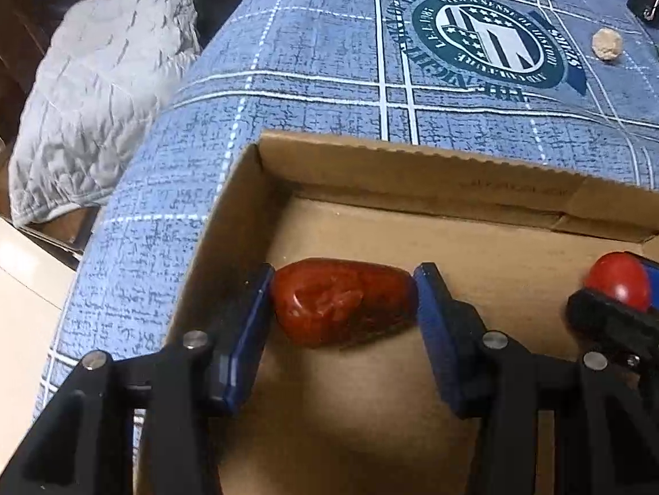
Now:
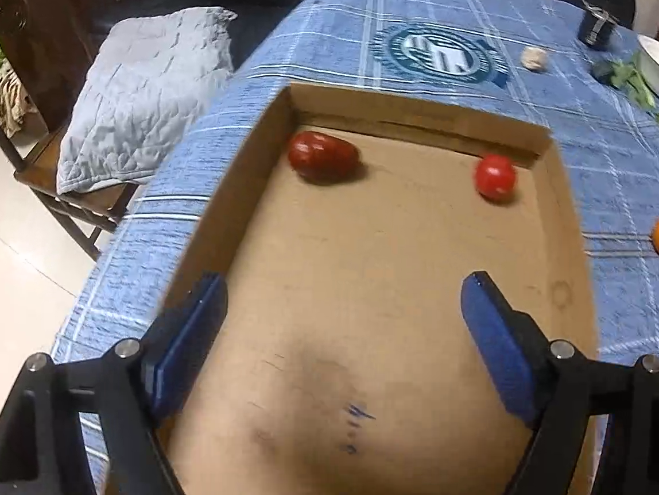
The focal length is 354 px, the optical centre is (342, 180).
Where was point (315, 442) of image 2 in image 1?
out of view
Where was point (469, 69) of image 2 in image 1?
[534, 61]
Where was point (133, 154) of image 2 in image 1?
[89, 172]
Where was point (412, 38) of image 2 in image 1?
[446, 11]
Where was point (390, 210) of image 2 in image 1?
hidden
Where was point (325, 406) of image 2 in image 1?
out of view
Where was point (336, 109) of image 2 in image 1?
[352, 179]
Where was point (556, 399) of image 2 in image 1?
on the gripper
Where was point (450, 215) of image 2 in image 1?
hidden
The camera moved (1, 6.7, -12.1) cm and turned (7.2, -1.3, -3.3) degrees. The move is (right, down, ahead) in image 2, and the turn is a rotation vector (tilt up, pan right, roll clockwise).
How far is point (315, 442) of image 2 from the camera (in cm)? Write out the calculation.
Match in image 1: out of view, so can't triangulate
Depth by eye ≈ 12.8 cm
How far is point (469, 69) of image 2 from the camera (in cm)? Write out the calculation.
Match in image 1: (534, 61)
Lens distortion: too large to triangulate
Depth by eye ≈ 33.4 cm
